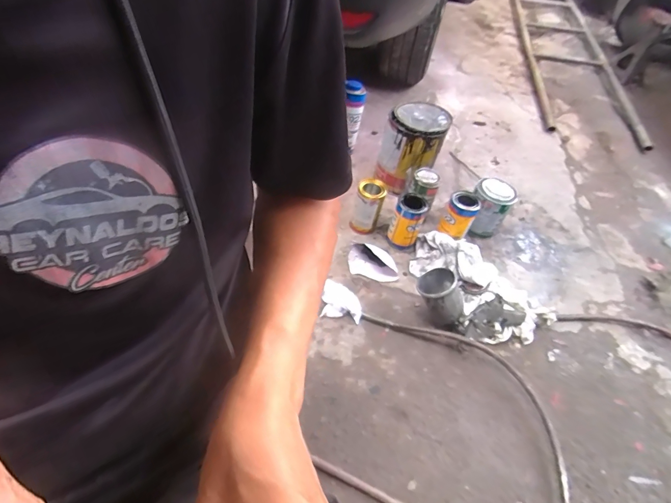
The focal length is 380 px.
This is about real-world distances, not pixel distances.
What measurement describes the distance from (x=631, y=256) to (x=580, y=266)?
7.38 inches

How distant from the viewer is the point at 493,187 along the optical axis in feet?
3.15

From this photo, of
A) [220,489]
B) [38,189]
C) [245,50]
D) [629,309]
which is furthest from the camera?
[629,309]

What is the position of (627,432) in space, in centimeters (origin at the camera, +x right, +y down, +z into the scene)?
(56.6, 35.1, 75.0)

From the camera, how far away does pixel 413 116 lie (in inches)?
40.53

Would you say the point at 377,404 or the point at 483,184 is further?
the point at 483,184

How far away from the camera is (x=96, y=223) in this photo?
0.567 feet

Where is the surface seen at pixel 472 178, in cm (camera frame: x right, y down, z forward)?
(42.9, -23.0, 120.9)

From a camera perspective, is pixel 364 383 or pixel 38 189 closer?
pixel 38 189

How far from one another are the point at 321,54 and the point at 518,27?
8.458ft

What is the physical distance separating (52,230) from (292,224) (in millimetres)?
189

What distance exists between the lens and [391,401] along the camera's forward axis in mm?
724

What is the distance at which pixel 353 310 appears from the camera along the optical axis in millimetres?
809

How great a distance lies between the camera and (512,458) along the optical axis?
2.254ft

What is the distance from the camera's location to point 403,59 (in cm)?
133.3

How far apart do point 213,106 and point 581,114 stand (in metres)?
1.83

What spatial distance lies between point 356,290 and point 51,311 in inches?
28.21

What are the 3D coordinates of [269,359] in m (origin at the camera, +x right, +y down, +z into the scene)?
(-0.046, 0.075, 0.263)

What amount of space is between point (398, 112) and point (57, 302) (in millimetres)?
947

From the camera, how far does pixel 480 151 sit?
133.7 centimetres

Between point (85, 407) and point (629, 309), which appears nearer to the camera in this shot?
point (85, 407)

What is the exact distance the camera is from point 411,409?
73.0 centimetres

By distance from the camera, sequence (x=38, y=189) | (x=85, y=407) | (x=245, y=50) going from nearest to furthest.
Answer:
1. (x=38, y=189)
2. (x=245, y=50)
3. (x=85, y=407)
